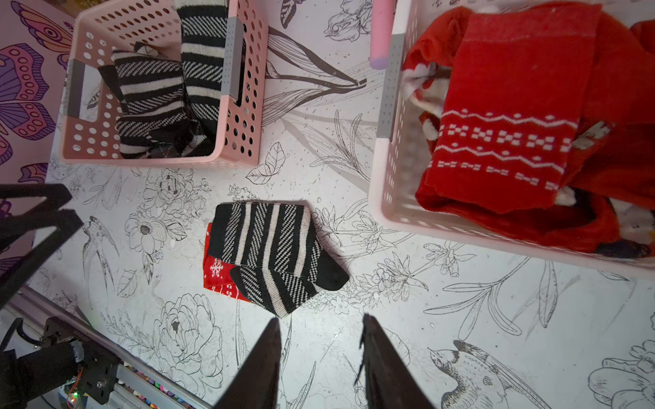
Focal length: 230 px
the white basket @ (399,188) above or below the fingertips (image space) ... above
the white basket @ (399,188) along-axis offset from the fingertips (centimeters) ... 16.5
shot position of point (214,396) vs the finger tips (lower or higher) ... lower
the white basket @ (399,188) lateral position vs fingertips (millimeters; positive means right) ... 82
